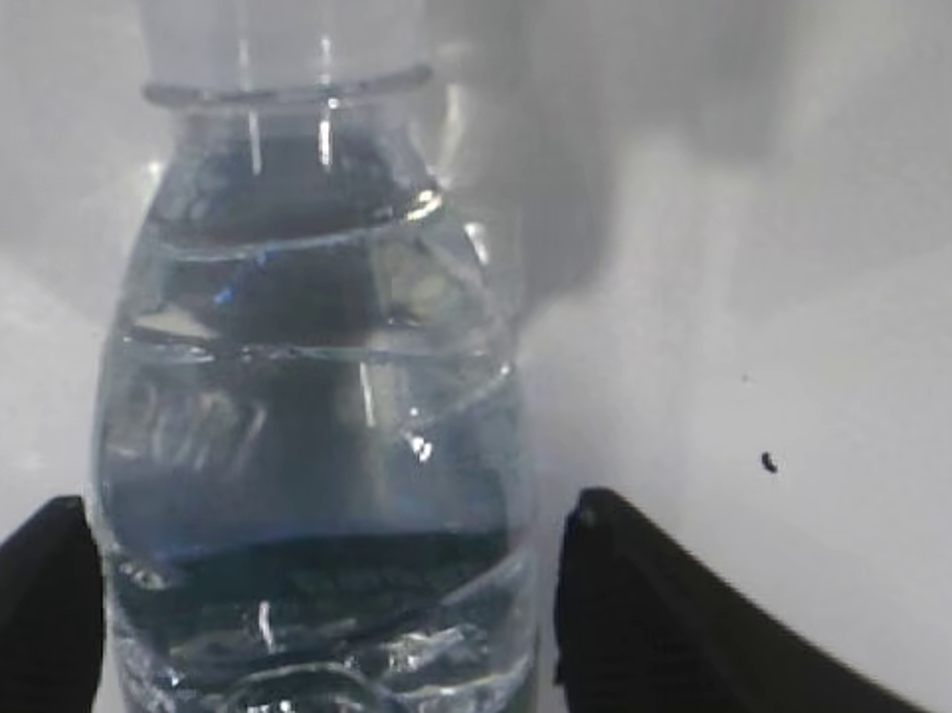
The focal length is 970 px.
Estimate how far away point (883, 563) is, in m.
0.160
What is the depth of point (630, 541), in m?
0.101
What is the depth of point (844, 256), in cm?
14.1
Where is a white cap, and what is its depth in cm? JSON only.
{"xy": [234, 22], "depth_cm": 13.9}
